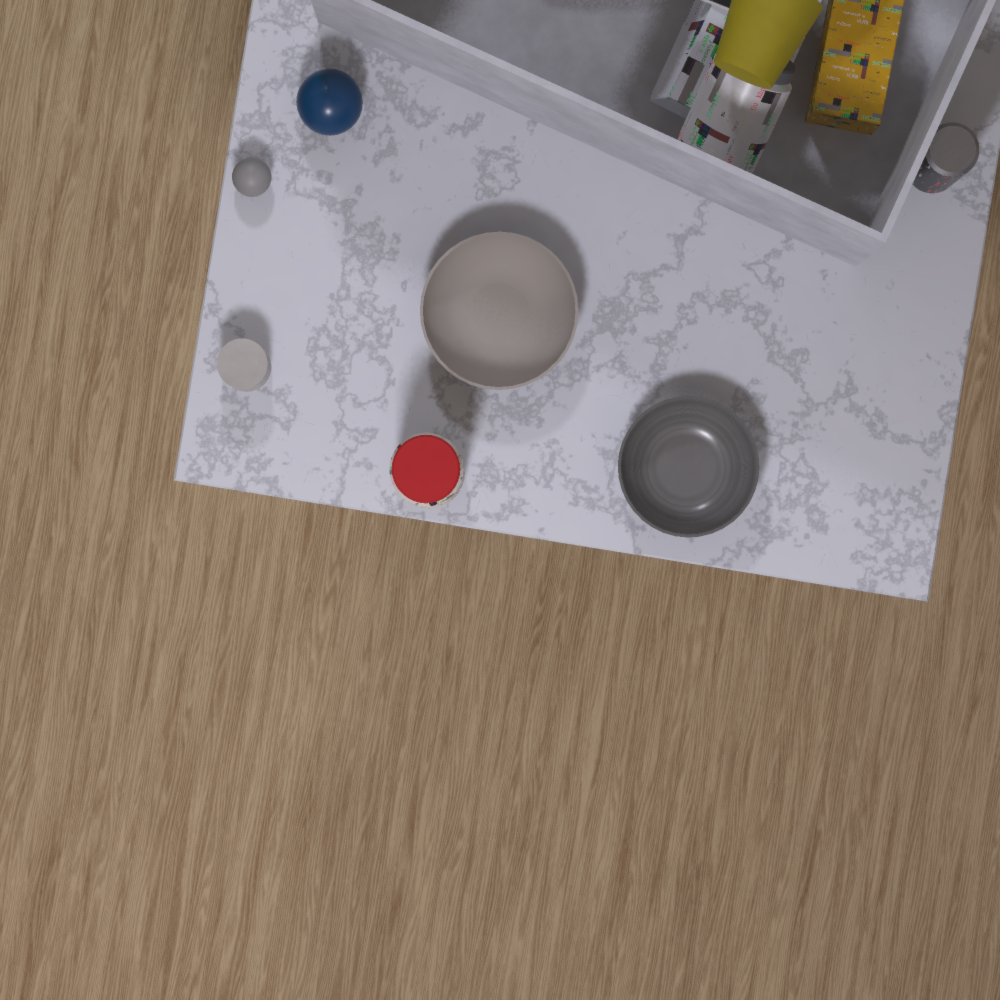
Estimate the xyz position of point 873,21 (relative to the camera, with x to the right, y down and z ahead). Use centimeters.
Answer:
(37.0, -47.4, 276.9)

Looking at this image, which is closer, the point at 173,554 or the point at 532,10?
the point at 532,10

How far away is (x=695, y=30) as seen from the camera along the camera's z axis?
2761mm

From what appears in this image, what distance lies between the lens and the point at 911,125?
2836 mm

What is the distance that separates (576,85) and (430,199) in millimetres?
188

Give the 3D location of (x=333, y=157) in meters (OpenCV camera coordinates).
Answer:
(-0.169, -0.348, 2.839)

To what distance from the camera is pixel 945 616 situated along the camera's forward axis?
12.288 feet

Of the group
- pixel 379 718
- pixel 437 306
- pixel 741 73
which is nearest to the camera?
pixel 741 73

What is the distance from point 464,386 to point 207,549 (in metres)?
0.996

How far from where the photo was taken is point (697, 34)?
2748 mm

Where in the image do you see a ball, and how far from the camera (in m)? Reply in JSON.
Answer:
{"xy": [251, 177], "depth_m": 2.799}

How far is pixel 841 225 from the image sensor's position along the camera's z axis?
263.1 centimetres

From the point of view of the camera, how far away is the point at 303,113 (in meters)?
2.789

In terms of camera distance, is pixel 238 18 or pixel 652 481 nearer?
pixel 652 481

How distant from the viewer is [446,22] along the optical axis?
2838mm

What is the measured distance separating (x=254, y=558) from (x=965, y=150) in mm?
1366

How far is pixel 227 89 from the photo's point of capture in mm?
3758

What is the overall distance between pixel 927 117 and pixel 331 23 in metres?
0.604

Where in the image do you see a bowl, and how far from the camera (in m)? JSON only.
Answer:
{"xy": [499, 310], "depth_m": 2.832}
